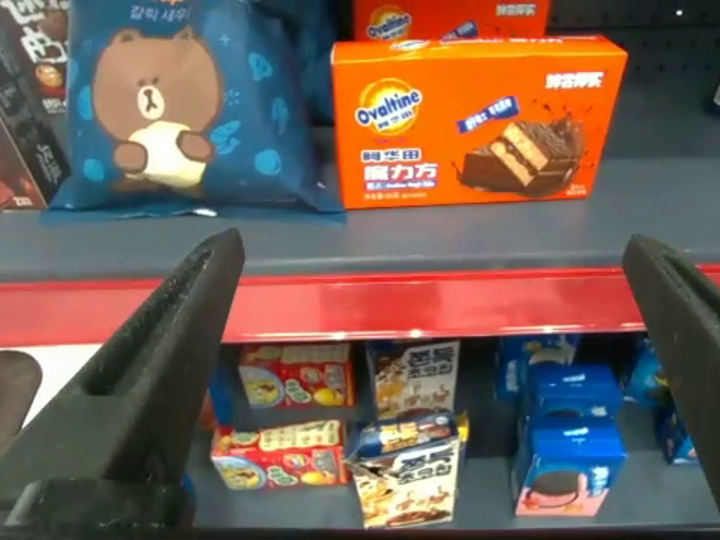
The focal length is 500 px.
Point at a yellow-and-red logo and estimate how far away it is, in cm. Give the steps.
Position in the image: (386, 113)
Endpoints: (361, 98), (415, 115)
Apparent size = √((415 - 361)² + (115 - 98)²) = 57 px
Physical size ≈ 3.4 cm
Depth = focal length · physical size / apparent size = 500 · 3.4 / 57 = 29.8 cm
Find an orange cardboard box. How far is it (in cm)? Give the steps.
Position in the image: (473, 122)
Endpoints: (336, 125), (609, 118)
Apparent size = √((609 - 336)² + (125 - 118)²) = 273 px
Physical size ≈ 17.1 cm
Depth = focal length · physical size / apparent size = 500 · 17.1 / 273 = 31.3 cm
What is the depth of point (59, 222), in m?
0.328
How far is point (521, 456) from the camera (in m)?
0.558
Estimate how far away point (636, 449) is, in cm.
63.4
